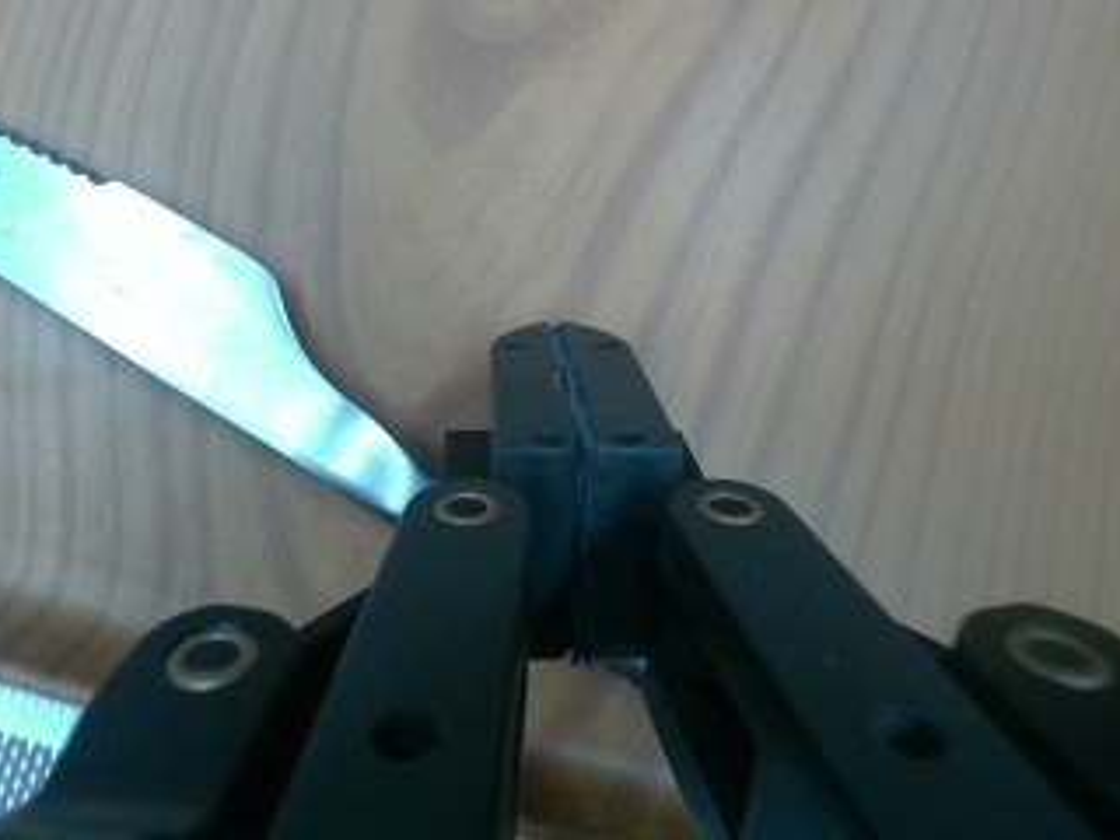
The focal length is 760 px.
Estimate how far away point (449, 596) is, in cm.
6.3
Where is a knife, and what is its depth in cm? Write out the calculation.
Position in the image: (117, 264)
Endpoints: (60, 312), (136, 190)
Size in the image = √((136 - 60)² + (312 - 190)²) = 144 px
Real size ≈ 2.0 cm
Distance from the camera = focal length · real size / size in the image = 760 · 2.0 / 144 = 10.6 cm
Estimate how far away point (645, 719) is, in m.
0.110
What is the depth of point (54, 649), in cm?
10.1
